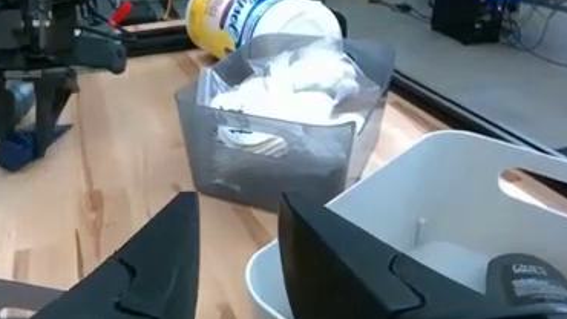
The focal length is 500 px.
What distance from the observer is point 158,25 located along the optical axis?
2.601ft

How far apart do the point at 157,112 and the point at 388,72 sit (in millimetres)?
246

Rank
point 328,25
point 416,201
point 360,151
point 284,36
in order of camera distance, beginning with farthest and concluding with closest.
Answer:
1. point 328,25
2. point 284,36
3. point 360,151
4. point 416,201

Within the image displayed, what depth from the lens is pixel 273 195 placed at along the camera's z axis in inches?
14.77

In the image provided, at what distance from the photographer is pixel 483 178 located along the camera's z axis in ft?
1.074

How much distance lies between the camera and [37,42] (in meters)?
0.390

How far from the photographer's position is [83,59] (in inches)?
16.50

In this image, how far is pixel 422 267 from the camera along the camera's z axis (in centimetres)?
7.5

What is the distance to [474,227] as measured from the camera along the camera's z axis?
1.116 feet

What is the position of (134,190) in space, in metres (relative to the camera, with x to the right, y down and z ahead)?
(-0.125, 0.026, 0.406)

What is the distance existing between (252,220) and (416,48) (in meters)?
3.481

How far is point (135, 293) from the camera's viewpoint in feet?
0.202

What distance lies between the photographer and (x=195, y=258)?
0.283 ft

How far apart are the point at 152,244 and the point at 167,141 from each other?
41.9cm

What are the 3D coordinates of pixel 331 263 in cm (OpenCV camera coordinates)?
(0.7, 1.6, 7.9)

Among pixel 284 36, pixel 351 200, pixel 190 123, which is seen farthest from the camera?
pixel 284 36

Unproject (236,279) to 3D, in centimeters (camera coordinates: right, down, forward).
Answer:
(-3.1, 7.7, 32.4)

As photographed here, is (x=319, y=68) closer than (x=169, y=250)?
No

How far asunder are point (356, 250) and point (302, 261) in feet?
0.048

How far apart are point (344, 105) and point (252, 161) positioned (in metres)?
0.140

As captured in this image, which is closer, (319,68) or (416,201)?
(416,201)

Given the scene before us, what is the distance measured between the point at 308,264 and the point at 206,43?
23.47 inches

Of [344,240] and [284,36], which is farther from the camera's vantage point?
[284,36]
